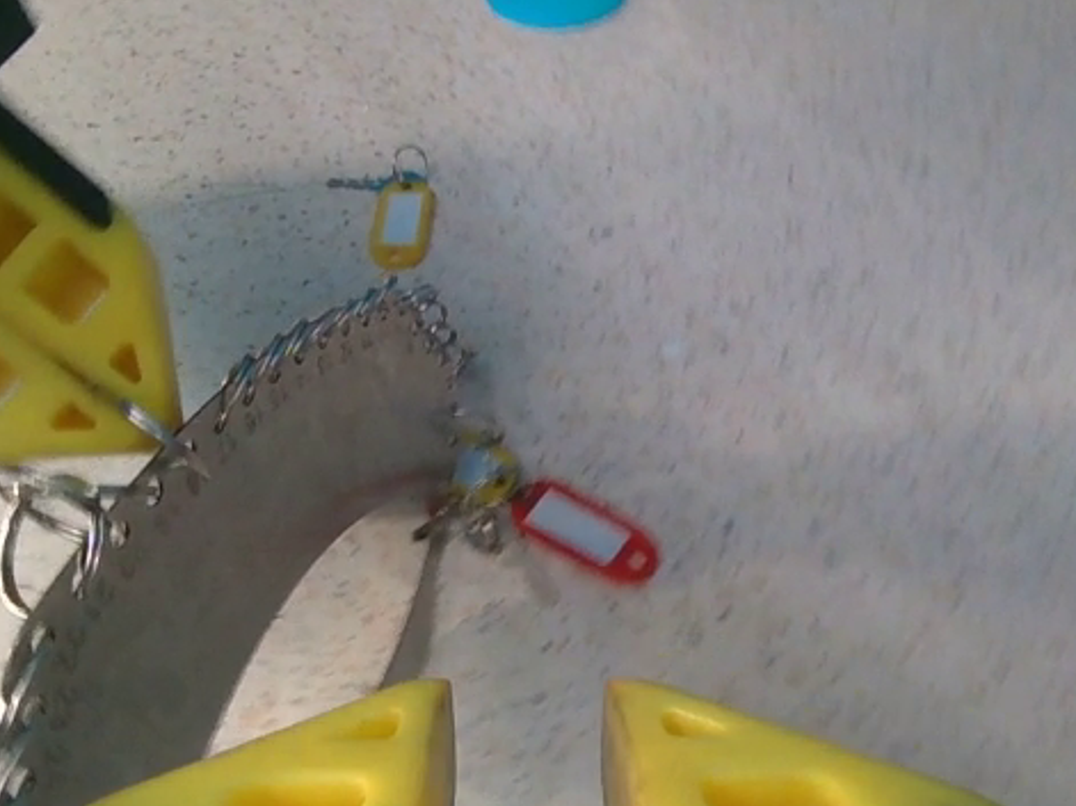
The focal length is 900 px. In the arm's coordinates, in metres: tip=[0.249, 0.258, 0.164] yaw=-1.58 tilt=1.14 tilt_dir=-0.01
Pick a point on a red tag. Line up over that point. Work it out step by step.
Red tag: pixel (560, 519)
Spot straight below the gripper: below the image
Gap right in the image ≈ 0.011 m
Gap up in the image ≈ 0.114 m
Image right, in the arm's axes = (cos(yaw), sin(yaw)) = (cos(-1.58), sin(-1.58)) = (-0.009, -1.000)
Image up, in the arm's axes = (-sin(yaw), cos(yaw)) = (1.000, -0.009)
Move = gap right × image right + gap up × image up = 0.011 × (-0.009, -1.000) + 0.114 × (1.000, -0.009) = (0.114, -0.012) m
Goal = tip + move = (0.249, 0.258) + (0.114, -0.012) = (0.363, 0.246) m
Length of the move = √(0.114² + (-0.012)²) = 0.115 m
Lined up already (within 0.02 m)? 0.115 ≥ 0.02, so no
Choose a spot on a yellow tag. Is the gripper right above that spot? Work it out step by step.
Yellow tag: pixel (407, 202)
Spot straight below the gripper: below the image
Gap right in the image ≈ -0.047 m
Gap up in the image ≈ 0.263 m
Image right, in the arm's axes = (cos(yaw), sin(yaw)) = (cos(-1.58), sin(-1.58)) = (-0.009, -1.000)
Image up, in the arm's axes = (-sin(yaw), cos(yaw)) = (1.000, -0.009)
Move = gap right × image right + gap up × image up = -0.047 × (-0.009, -1.000) + 0.263 × (1.000, -0.009) = (0.263, 0.045) m
Goal = tip + move = (0.249, 0.258) + (0.263, 0.045) = (0.512, 0.303) m
Length of the move = √(0.263² + 0.045²) = 0.267 m
Lined up (within 0.02 m)? 0.267 ≥ 0.02, so no
